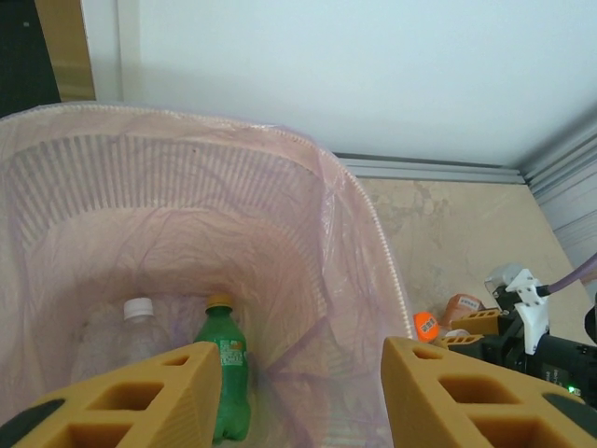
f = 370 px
- At what distance from the camera does the spot at pixel (x=532, y=21) appear? Round it.
- 56 cm.
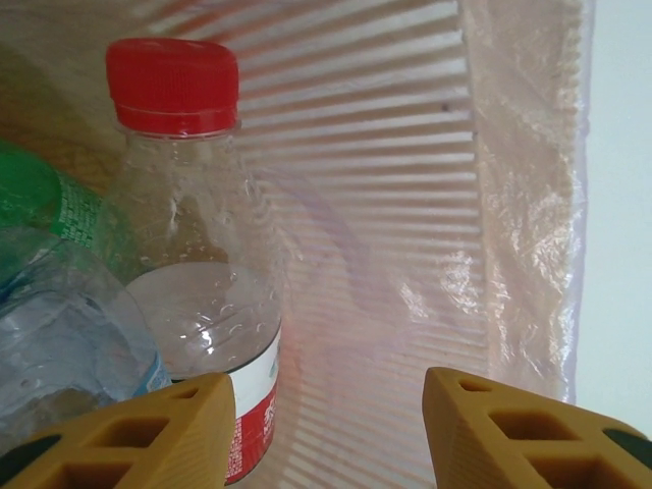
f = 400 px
- At what distance from the camera does the spot at pixel (x=210, y=300) appear? Round it.
- 12 cm.
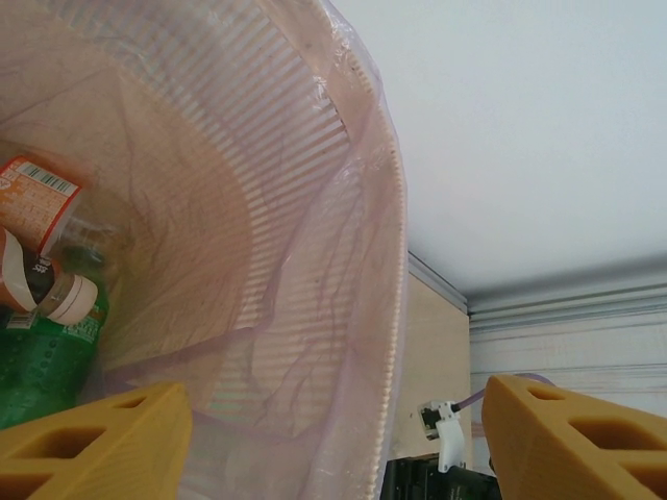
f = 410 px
- At what distance from the camera does the spot at pixel (x=395, y=181) appear? Round it.
- 19 cm.
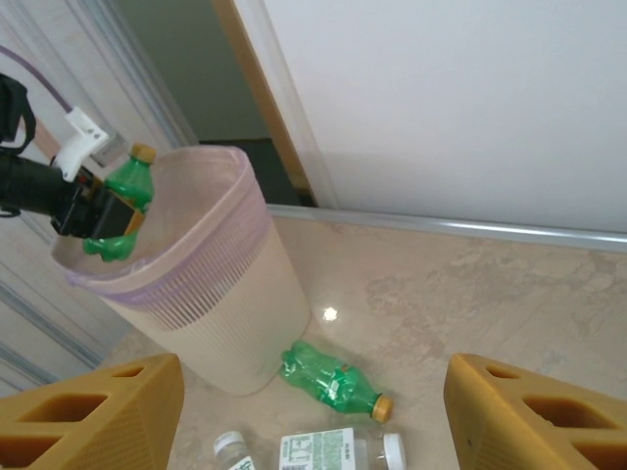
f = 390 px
- At what distance from the camera does the spot at pixel (x=41, y=148) appear? Round it.
- 69 cm.
